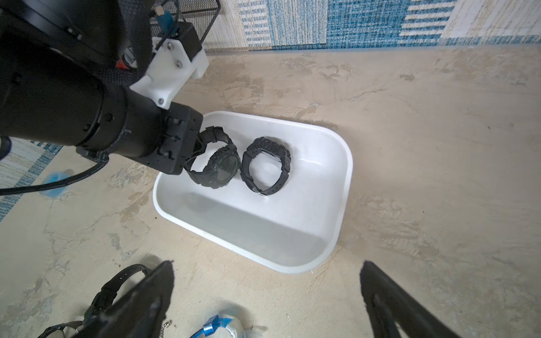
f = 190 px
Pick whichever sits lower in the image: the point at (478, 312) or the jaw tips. the point at (478, 312)
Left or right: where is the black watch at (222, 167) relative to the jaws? left
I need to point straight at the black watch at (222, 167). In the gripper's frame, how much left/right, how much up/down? left 6.2 cm / down 2.6 cm
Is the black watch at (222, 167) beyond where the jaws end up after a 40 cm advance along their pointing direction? no
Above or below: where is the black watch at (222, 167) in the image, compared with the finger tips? above
